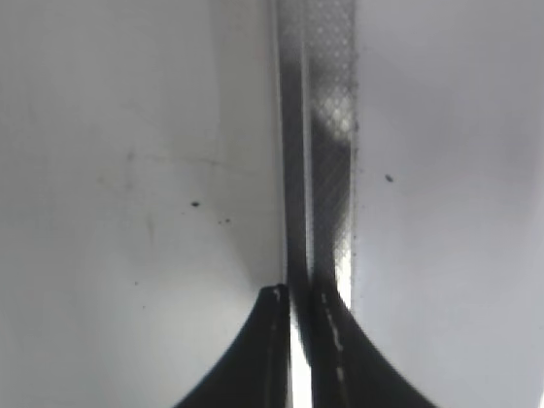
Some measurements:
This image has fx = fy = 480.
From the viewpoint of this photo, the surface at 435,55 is 0.108 m away.
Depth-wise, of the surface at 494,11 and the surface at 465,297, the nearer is the surface at 494,11.
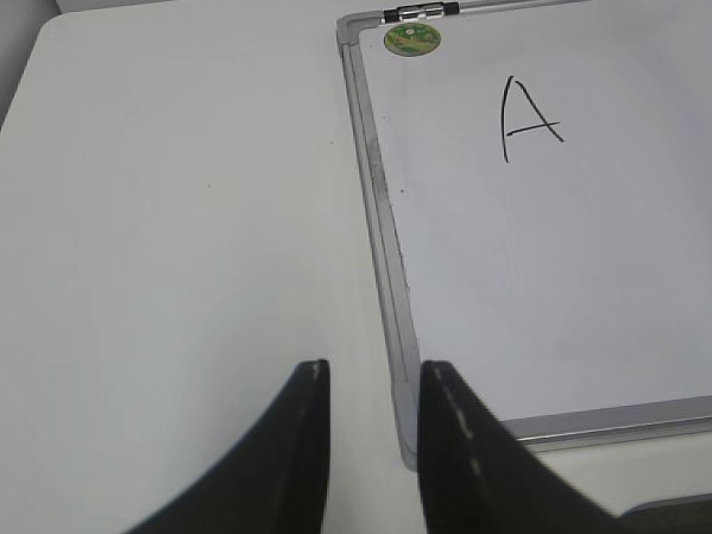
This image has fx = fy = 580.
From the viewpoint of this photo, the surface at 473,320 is 0.396 m away.
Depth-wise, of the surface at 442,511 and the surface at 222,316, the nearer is the surface at 442,511.
